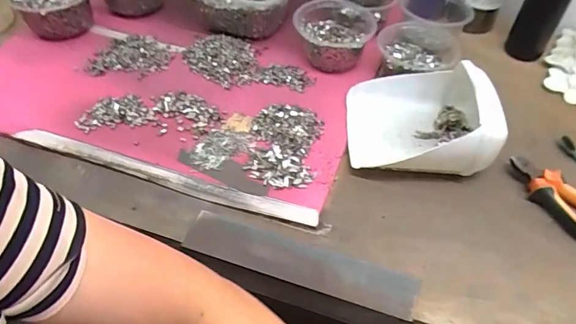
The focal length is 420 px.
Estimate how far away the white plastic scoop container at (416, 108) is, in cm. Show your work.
Edge pixels: (346, 118), (506, 118)
True size ≈ 19.8 cm
Size in the image = 506 − 346 = 160 px
Depth = focal length × true size ÷ size in the image = 420 × 19.8 ÷ 160 = 52.0 cm
